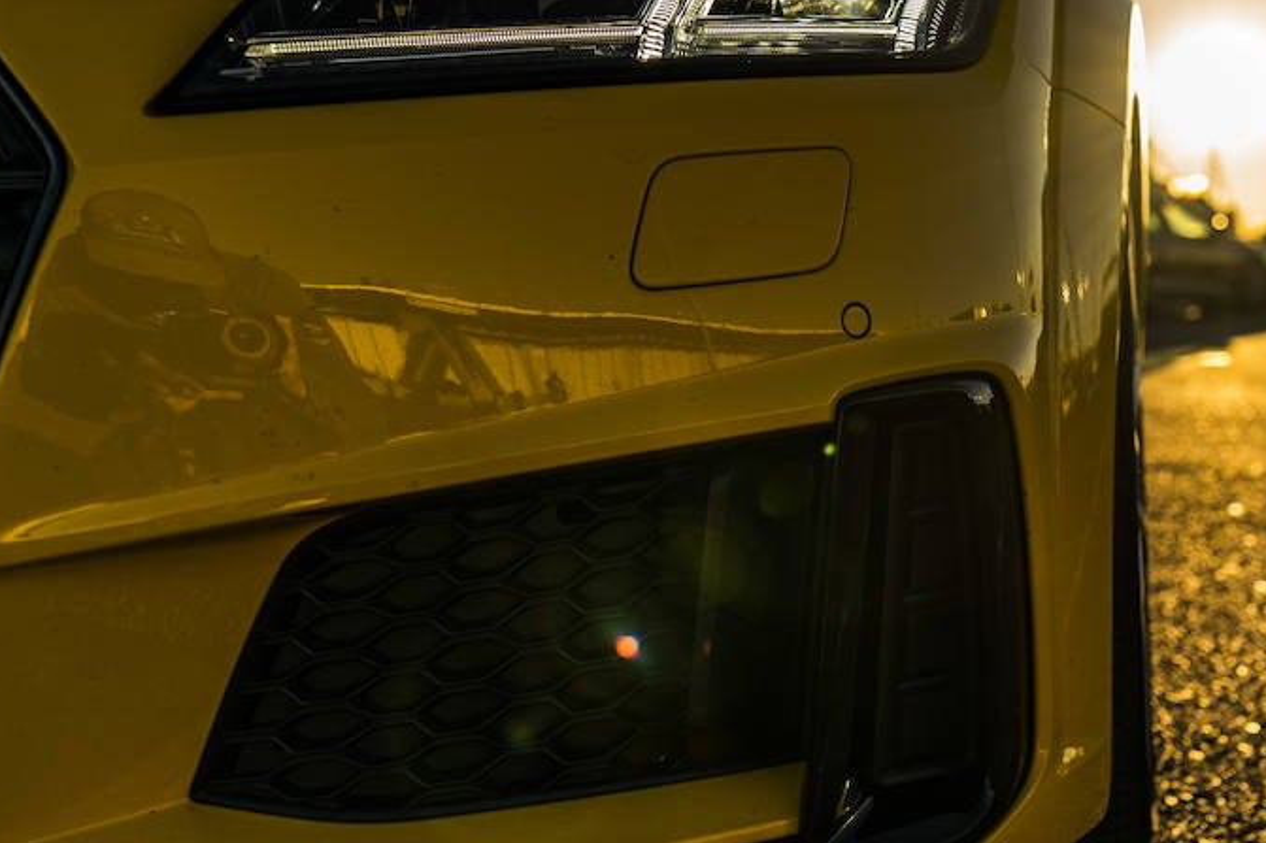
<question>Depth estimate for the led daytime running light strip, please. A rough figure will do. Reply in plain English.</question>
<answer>It's roughly 1.3 metres from the lens.</answer>
